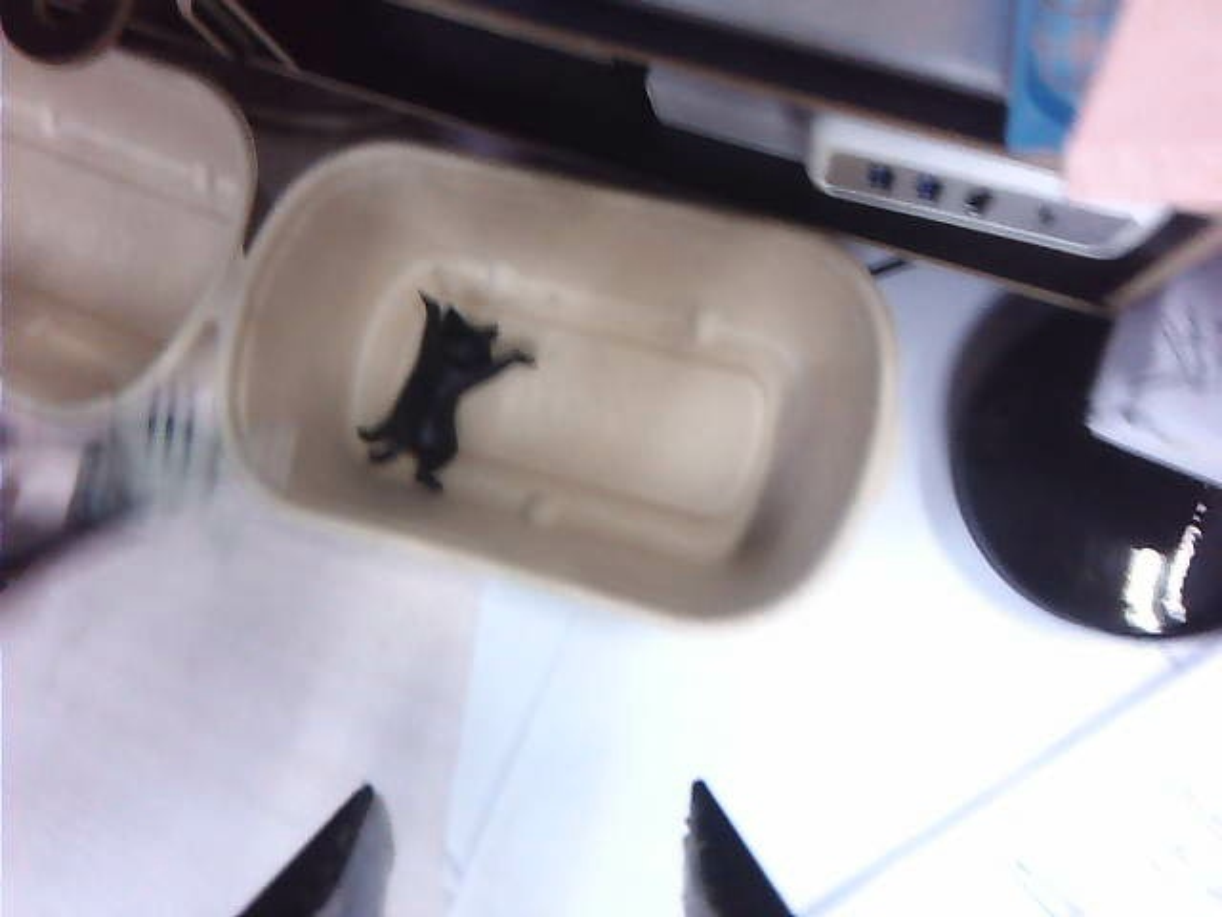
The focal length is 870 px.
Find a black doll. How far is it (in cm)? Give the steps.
Pixel: (455, 362)
Edge pixels: (416, 459), (477, 327)
Span in the image = √((477 − 416)² + (459 − 327)²) = 145 px
True span ≈ 4.7 cm
Depth = focal length × true span ÷ span in the image = 870 × 4.7 ÷ 145 = 28.2 cm
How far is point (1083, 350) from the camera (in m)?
0.252
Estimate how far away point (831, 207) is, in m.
0.234
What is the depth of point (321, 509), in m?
0.249
